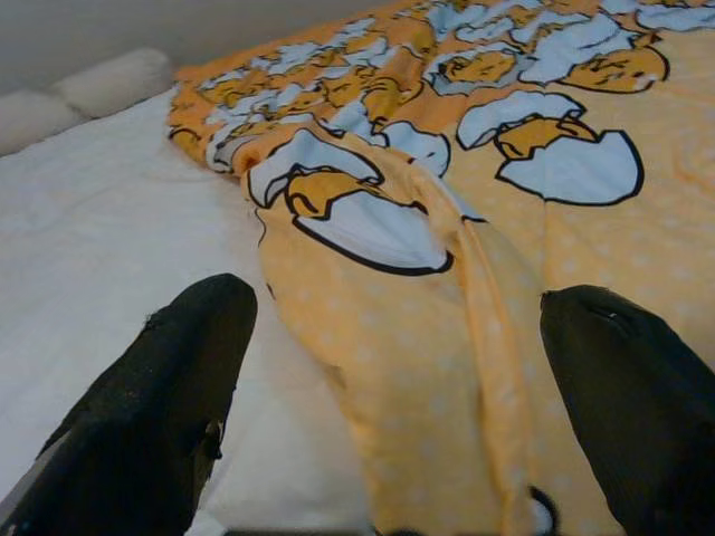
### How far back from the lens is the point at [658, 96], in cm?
Roughly 47.6 centimeters.

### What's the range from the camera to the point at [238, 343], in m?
The point at [238, 343] sits about 0.095 meters away.

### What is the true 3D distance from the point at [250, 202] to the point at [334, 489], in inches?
My estimate is 10.7 inches.

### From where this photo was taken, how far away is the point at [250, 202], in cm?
Its depth is about 45.0 centimeters.

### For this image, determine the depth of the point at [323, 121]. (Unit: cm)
It's roughly 67.4 centimeters from the lens.

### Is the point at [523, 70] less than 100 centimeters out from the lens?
Yes.

